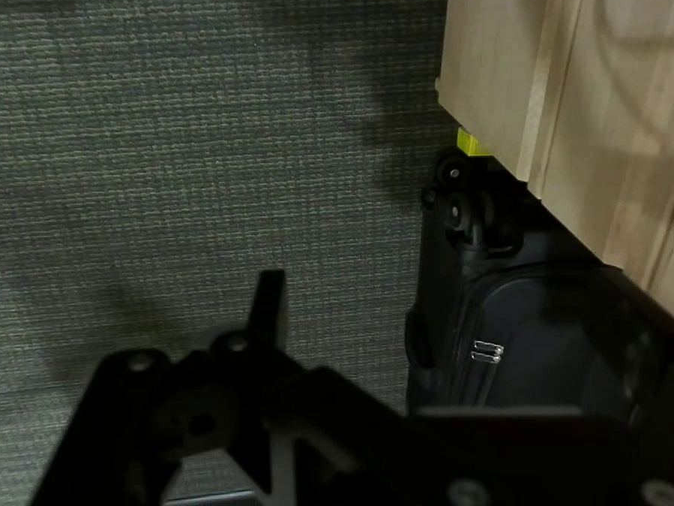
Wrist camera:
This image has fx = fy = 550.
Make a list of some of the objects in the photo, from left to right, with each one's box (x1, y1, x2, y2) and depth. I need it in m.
1. black suitcase: [406, 150, 632, 419], 0.690 m
2. yellow object: [457, 128, 492, 156], 0.806 m

